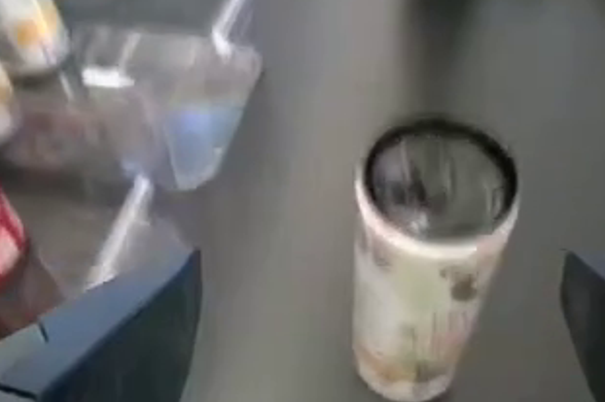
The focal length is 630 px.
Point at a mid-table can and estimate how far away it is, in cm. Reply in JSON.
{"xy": [434, 263], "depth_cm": 21.1}
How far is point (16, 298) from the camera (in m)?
0.370
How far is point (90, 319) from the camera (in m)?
0.076
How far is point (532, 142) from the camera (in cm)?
43.5
